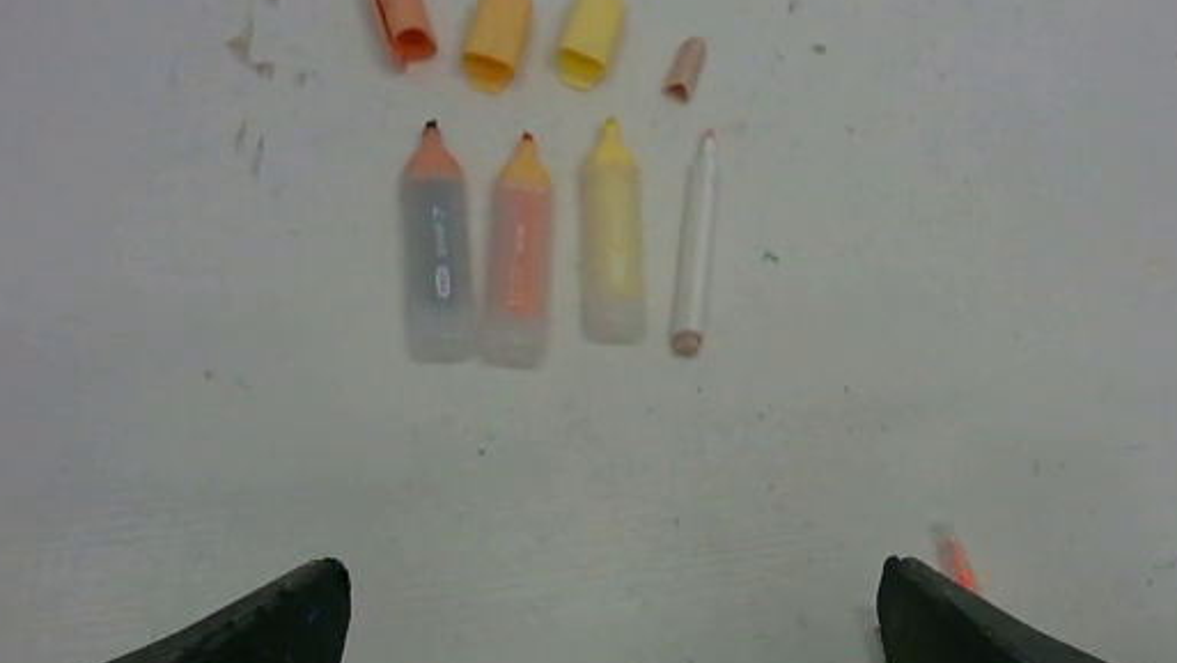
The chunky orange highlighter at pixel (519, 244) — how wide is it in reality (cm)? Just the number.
2.5
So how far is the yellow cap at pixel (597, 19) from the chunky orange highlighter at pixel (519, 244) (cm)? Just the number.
11.6
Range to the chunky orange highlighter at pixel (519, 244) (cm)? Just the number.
35.9
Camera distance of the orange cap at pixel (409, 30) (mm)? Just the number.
373
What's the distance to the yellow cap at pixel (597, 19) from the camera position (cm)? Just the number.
39.5
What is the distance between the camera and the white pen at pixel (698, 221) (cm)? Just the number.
40.0
